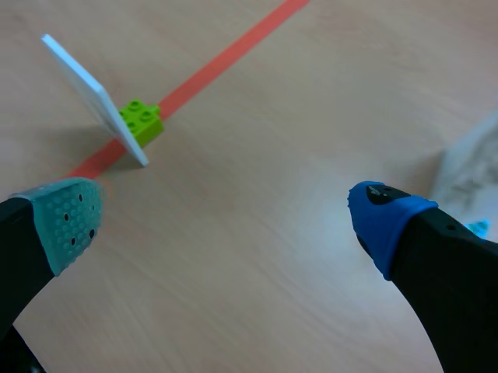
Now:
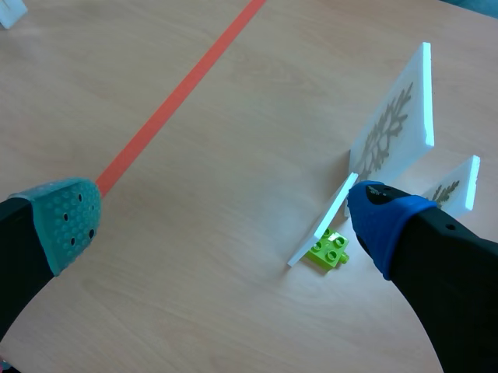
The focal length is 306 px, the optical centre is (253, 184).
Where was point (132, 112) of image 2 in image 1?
[187, 55]
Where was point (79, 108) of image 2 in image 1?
[131, 40]
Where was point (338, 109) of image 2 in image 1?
[440, 97]
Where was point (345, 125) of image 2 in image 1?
[446, 118]
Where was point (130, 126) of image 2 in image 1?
[181, 70]
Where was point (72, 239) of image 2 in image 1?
on the gripper
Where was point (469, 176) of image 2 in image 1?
out of view
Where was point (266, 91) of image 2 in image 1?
[351, 57]
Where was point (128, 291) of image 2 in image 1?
[138, 261]
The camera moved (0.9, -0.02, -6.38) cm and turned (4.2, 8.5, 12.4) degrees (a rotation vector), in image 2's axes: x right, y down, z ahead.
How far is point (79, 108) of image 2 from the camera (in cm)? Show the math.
Match in image 1: (131, 40)
Lens distortion: small
With the camera's turn undone = (131, 40) rotated by (-4.2, -8.5, -12.4) degrees = (51, 92)
Disparity in x = 51 - 79 = -28 px
Pixels from centre = 51 - 253 = -202 px
Depth = (focal length * move right - pixels from centre * move ahead) / disparity = (306 * 0.9 - (-202) * (-6.38)) / (-28) = (275.4 - 1288.76) / (-28) = -1013.36 / (-28) = 36.2 cm
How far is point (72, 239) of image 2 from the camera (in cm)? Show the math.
Match in image 1: it moves with the camera, so can't triangulate
Estimated depth ~ 9.7 cm
